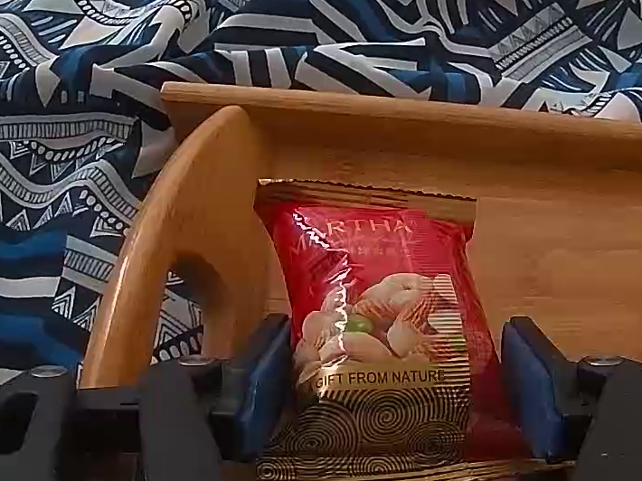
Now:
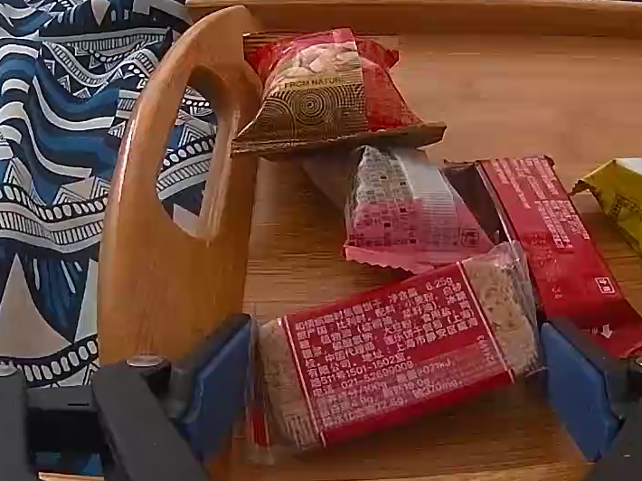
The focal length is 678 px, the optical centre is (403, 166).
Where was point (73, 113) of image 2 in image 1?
[4, 262]
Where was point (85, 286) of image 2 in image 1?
out of view
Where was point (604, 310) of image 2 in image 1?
out of view
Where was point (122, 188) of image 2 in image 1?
out of view
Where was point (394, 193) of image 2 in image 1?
out of view
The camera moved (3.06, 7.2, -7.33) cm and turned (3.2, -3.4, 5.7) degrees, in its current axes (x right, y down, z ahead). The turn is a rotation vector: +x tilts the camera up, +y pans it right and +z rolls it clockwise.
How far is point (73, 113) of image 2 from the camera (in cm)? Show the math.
In image 1: (4, 262)
Lens distortion: too large to triangulate
Depth ~ 25.6 cm
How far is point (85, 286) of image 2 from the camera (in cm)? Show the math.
In image 1: out of view, so can't triangulate
Depth ~ 18.9 cm
